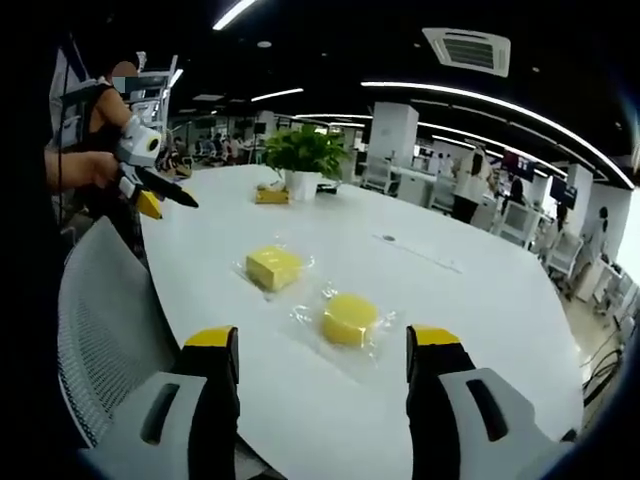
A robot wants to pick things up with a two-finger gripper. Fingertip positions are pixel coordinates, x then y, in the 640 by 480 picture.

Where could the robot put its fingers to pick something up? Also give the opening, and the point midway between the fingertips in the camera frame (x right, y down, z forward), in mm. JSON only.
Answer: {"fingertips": [[320, 316], [377, 331]], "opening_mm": 90, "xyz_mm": [42, 132, 298]}

